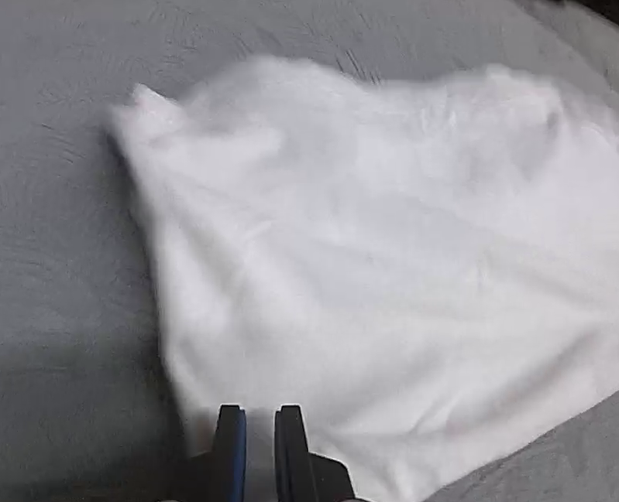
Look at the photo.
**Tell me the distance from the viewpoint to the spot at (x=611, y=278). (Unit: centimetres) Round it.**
About 20 cm.

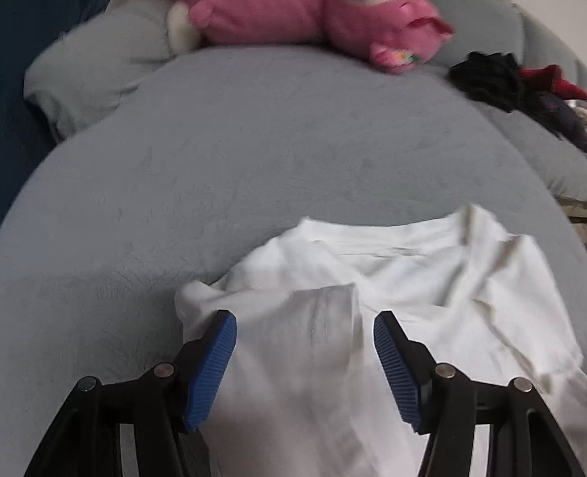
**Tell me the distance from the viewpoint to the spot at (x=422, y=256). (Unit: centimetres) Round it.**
About 18 cm.

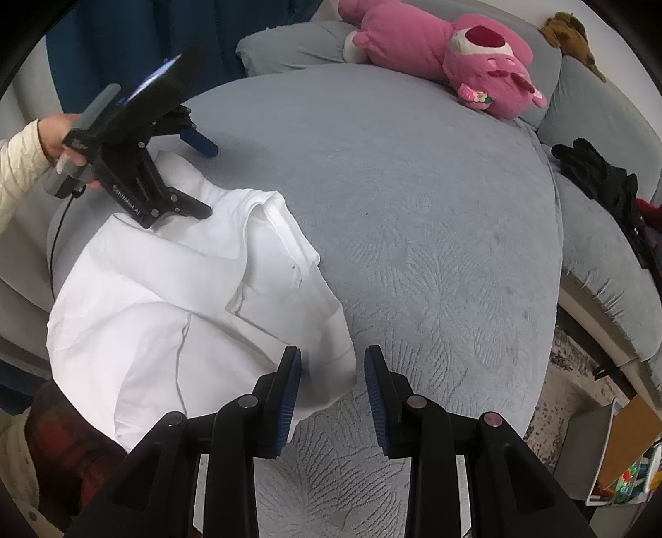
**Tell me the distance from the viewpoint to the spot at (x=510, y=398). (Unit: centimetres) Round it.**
About 15 cm.

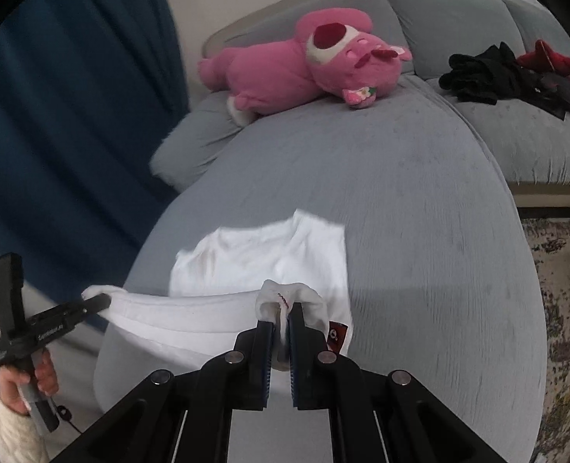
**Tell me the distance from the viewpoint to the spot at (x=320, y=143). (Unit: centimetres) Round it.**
About 49 cm.

